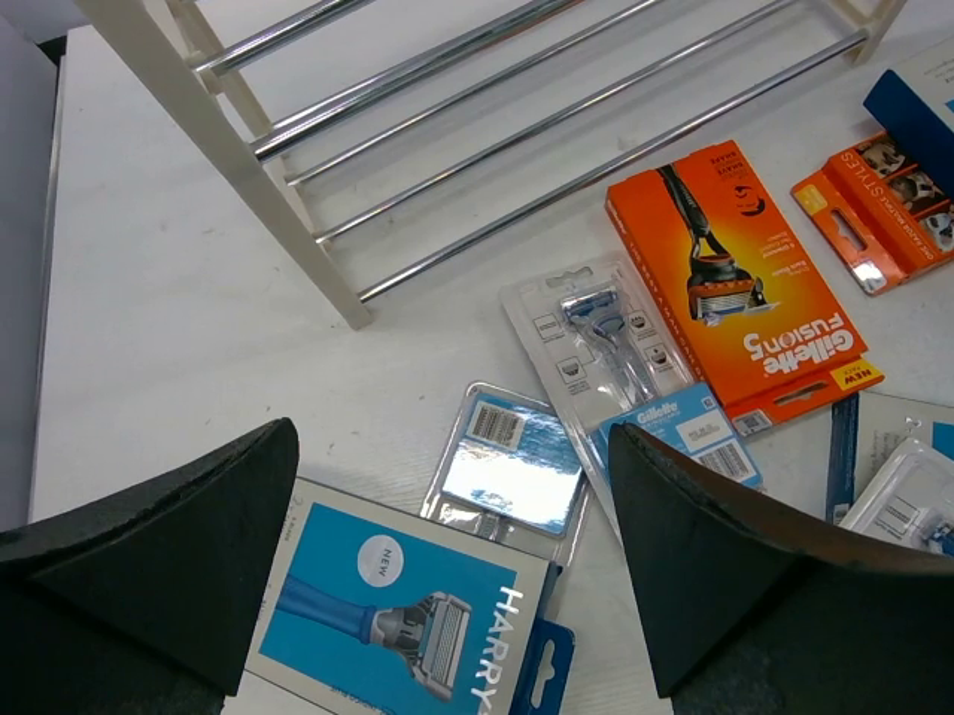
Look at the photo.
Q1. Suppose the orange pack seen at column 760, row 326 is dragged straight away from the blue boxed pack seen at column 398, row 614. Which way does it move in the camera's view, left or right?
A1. right

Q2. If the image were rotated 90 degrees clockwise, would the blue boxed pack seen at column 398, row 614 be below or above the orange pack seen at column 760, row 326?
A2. above

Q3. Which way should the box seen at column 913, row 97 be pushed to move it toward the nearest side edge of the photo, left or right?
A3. right

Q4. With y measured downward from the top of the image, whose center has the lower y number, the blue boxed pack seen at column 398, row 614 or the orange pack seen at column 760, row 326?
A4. the orange pack

